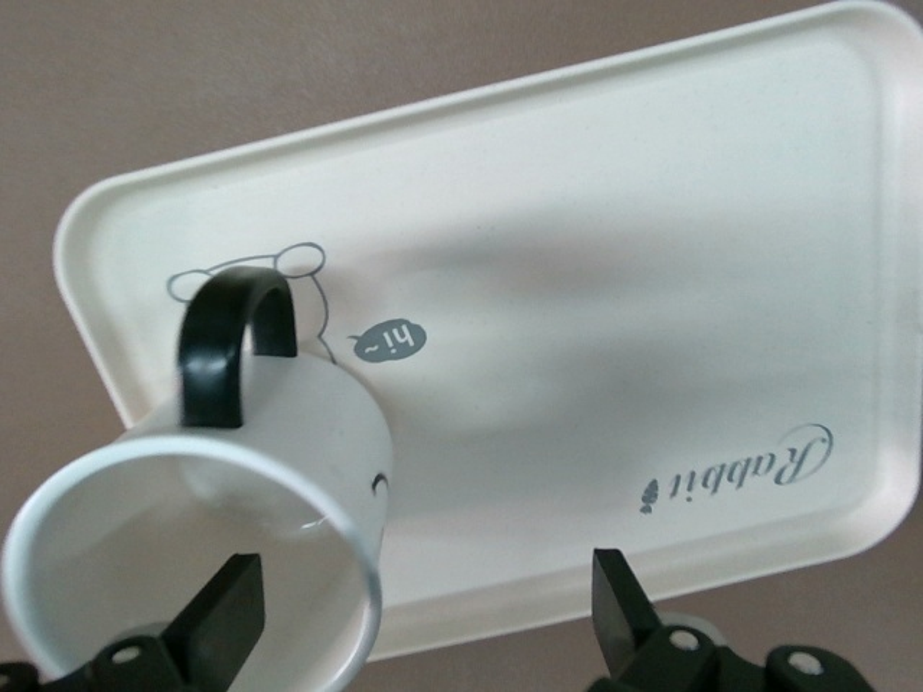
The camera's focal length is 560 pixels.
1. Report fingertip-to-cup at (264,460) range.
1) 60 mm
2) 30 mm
1) 60 mm
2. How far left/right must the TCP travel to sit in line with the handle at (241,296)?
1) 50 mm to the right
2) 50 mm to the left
2) 50 mm to the left
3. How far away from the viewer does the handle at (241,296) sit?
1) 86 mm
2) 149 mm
2) 149 mm
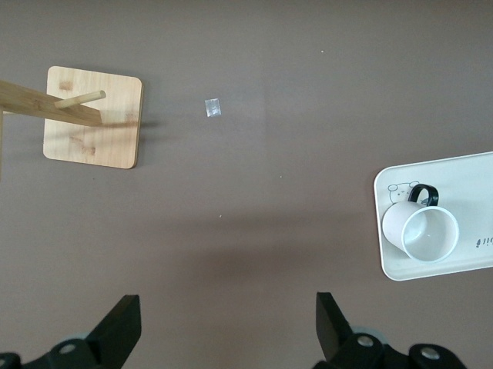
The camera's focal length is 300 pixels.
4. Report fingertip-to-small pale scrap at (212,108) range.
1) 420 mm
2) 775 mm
1) 420 mm
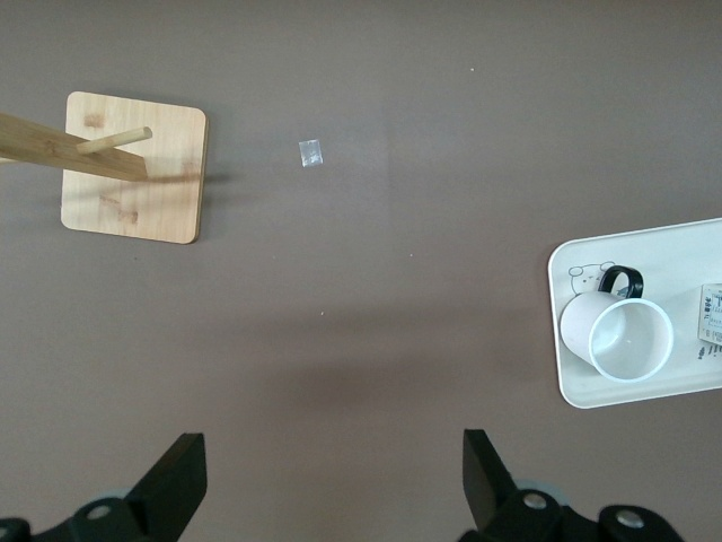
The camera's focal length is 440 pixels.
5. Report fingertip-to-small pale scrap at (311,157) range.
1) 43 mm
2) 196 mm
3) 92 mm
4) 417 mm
4) 417 mm
